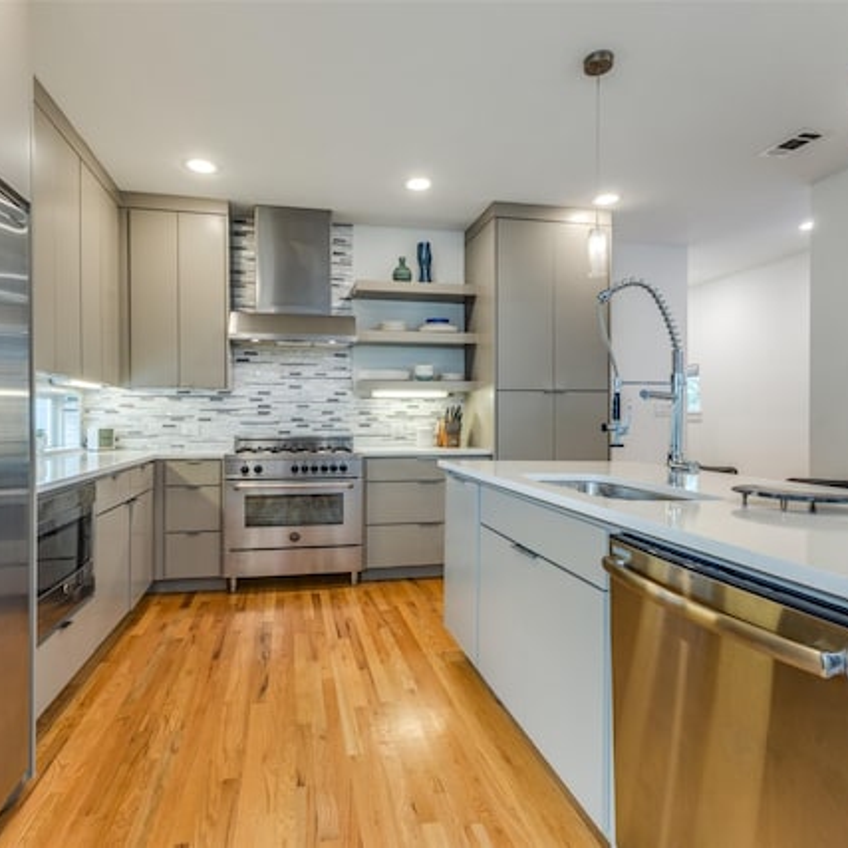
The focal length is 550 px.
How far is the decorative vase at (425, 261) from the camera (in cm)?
417.6
